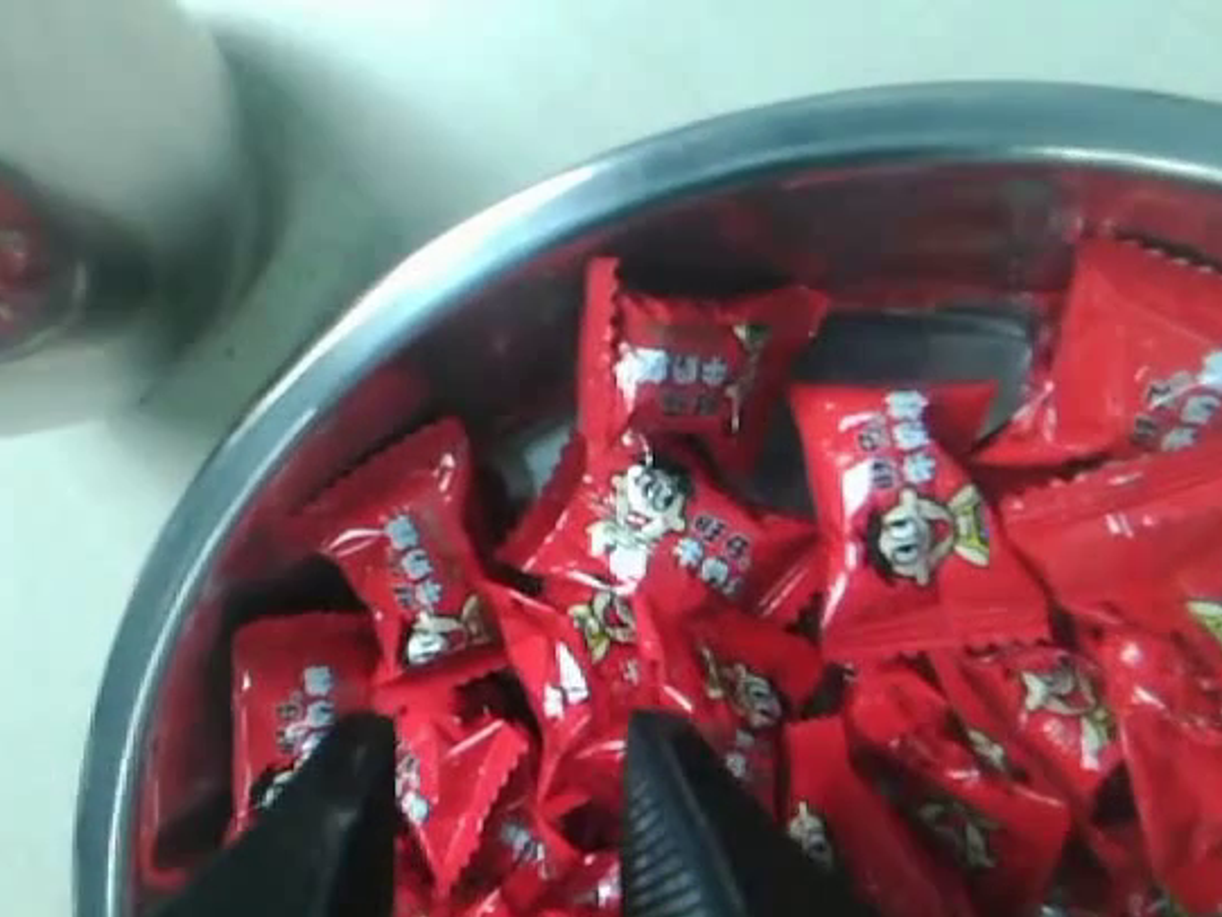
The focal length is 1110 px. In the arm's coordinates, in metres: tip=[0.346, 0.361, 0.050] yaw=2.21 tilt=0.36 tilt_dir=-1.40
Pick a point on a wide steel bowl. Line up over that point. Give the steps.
Wide steel bowl: at (974, 181)
Where the gripper would land: (599, 667)
Offset right in the picture: about 0.042 m
Offset up in the picture: about 0.066 m
Picture right, in the arm's axes = (cos(yaw), sin(yaw)) = (cos(2.21), sin(2.21)) = (-0.597, 0.803)
Picture up, in the arm's axes = (-sin(yaw), cos(yaw)) = (-0.803, -0.597)
Move = offset right * picture right + offset up * picture up = 0.042 * (-0.597, 0.803) + 0.066 * (-0.803, -0.597) = (-0.078, -0.006) m
Goal = tip + move = (0.346, 0.361) + (-0.078, -0.006) = (0.268, 0.355) m
Distance to move = sqrt((-0.078)^2 + (-0.006)^2) = 0.078 m
Lined up before the move (within 0.02 m)? 0.078 >= 0.02, so no
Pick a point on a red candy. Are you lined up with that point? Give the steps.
Red candy: at (667, 362)
Where the gripper would land: (599, 667)
Offset right in the picture: about 0.008 m
Offset up in the picture: about 0.044 m
Picture right, in the arm's axes = (cos(yaw), sin(yaw)) = (cos(2.21), sin(2.21)) = (-0.597, 0.803)
Picture up, in the arm's axes = (-sin(yaw), cos(yaw)) = (-0.803, -0.597)
Move = offset right * picture right + offset up * picture up = 0.008 * (-0.597, 0.803) + 0.044 * (-0.803, -0.597) = (-0.040, -0.020) m
Goal = tip + move = (0.346, 0.361) + (-0.040, -0.020) = (0.306, 0.341) m
Distance to move = sqrt((-0.040)^2 + (-0.020)^2) = 0.045 m
Lined up (within 0.02 m)? 0.045 >= 0.02, so no
